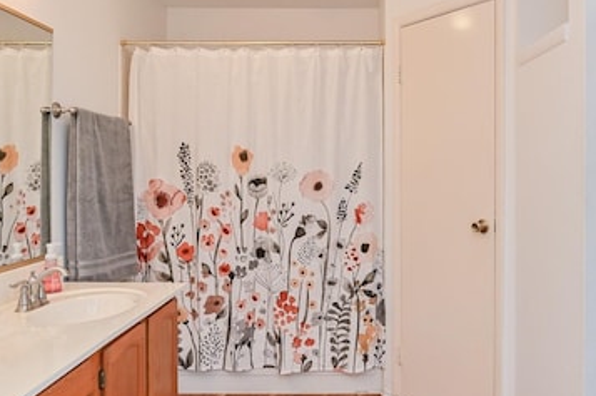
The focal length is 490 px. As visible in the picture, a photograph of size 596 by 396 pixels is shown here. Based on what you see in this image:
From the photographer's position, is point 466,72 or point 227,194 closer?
point 466,72

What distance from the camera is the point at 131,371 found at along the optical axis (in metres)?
1.75

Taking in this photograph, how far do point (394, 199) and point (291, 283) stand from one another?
2.57 feet

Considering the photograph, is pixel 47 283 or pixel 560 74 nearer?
pixel 560 74

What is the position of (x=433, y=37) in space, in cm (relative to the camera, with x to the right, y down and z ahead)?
(72, -84, 247)

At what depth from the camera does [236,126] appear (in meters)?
2.90

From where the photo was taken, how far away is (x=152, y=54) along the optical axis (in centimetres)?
292

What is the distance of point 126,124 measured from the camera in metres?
2.80

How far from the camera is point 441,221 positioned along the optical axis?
245cm

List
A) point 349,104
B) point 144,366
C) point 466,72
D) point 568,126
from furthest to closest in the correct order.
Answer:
point 349,104 → point 466,72 → point 144,366 → point 568,126

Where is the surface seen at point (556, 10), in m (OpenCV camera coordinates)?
(1.18, -0.85, 2.08)

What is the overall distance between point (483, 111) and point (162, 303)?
166cm

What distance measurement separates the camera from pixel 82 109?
2366 millimetres

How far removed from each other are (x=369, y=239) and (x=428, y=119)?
778 mm

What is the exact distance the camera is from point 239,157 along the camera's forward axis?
290cm

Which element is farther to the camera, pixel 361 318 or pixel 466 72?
pixel 361 318

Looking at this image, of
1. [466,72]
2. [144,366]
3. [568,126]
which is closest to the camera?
[568,126]

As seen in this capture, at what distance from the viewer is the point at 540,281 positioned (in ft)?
6.03

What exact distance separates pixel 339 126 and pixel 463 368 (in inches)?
58.2

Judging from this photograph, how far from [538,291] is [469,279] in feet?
1.56

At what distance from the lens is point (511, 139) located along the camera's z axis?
213 cm

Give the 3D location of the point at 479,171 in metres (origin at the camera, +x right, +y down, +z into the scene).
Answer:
(0.88, -0.13, 2.26)

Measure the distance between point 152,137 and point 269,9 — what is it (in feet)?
4.56
